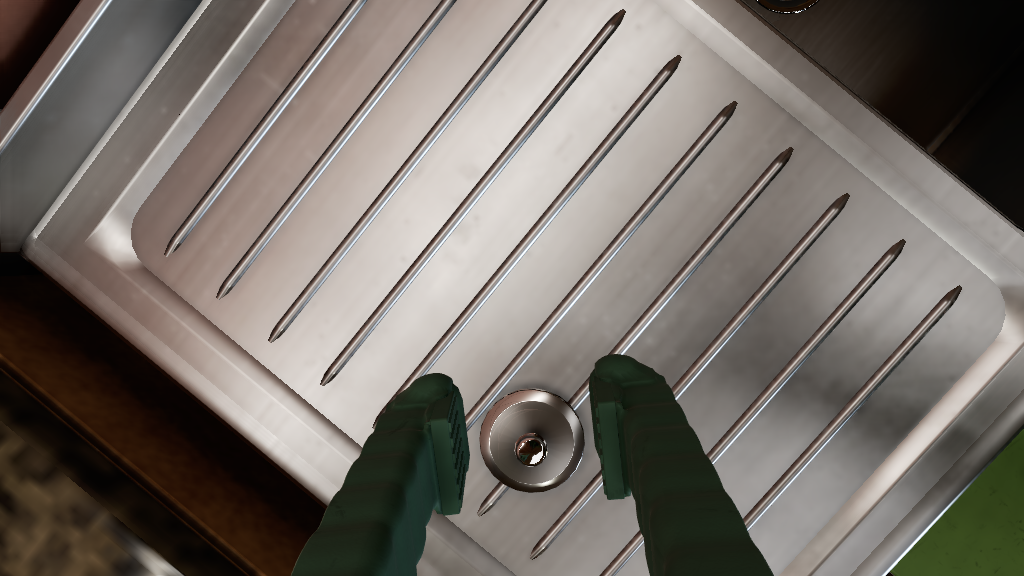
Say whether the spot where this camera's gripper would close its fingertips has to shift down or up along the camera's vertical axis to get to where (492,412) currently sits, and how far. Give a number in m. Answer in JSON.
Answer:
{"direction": "down", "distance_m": 0.030}

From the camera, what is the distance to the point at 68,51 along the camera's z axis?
0.336m

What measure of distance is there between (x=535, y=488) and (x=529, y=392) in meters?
0.063

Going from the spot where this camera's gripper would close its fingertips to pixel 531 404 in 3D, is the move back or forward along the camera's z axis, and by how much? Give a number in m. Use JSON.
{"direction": "forward", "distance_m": 0.163}

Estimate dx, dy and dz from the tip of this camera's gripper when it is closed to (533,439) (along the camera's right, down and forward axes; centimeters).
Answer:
(0.7, 4.2, 14.5)

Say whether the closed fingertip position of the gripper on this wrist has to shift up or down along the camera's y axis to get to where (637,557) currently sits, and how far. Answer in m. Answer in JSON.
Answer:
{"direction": "down", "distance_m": 0.127}

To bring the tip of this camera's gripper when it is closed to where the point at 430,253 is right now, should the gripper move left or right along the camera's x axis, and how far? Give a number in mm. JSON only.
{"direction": "left", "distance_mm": 59}

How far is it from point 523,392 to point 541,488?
63 millimetres

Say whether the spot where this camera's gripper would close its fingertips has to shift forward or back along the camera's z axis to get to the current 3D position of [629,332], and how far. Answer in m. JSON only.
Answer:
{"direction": "forward", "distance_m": 0.164}

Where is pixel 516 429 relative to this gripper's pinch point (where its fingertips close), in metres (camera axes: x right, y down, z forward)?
(-0.003, 0.041, 0.163)

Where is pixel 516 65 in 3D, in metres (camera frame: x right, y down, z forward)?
(0.003, -0.141, 0.388)

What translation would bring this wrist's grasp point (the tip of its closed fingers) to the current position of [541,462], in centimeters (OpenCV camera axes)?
(1.2, 5.7, 14.6)

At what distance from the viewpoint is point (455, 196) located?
15.56 inches

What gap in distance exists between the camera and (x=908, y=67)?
63.6 cm

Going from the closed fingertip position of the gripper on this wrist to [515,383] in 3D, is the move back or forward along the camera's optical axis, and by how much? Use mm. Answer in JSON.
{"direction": "forward", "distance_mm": 172}

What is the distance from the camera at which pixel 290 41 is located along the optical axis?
15.56 inches

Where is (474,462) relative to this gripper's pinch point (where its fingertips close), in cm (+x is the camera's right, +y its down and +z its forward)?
(-3.1, 6.5, 17.6)

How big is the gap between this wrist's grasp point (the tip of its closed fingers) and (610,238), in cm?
19.0

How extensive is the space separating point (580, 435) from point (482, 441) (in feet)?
0.207

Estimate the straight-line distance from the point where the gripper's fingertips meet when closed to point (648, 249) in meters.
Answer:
0.195
